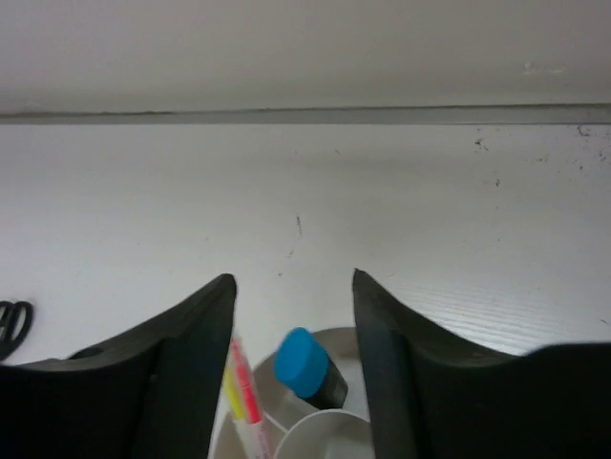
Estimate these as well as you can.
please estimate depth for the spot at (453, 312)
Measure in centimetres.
The spot at (453, 312) lies at roughly 28.2cm from the camera.

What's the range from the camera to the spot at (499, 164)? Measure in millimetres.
Measured from the camera, the spot at (499, 164) is 322mm away.

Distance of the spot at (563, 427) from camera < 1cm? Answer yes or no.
No.

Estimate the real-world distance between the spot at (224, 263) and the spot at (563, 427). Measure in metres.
In the real scene, the spot at (224, 263) and the spot at (563, 427) are separated by 0.347m, point to point.

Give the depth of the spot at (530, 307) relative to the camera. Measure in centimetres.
Seen from the camera, the spot at (530, 307) lies at a depth of 26.8cm.

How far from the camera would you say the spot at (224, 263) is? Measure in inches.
The depth of the spot at (224, 263) is 14.2in.

